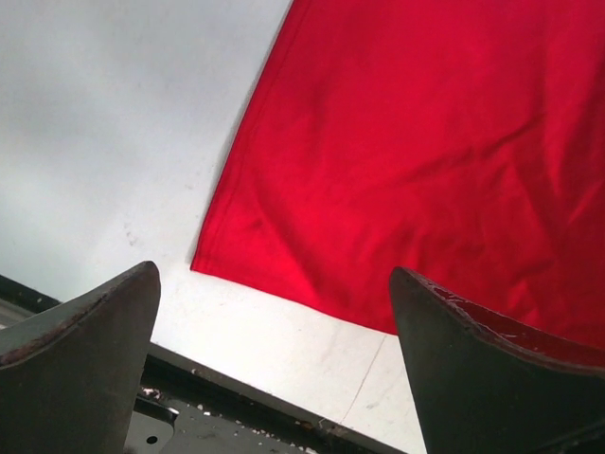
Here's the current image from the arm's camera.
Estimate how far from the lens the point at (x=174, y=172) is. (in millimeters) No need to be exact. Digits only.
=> 190
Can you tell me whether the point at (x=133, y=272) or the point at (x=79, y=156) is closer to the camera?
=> point at (x=133, y=272)
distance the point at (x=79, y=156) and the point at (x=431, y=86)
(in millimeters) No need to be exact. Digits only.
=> 178
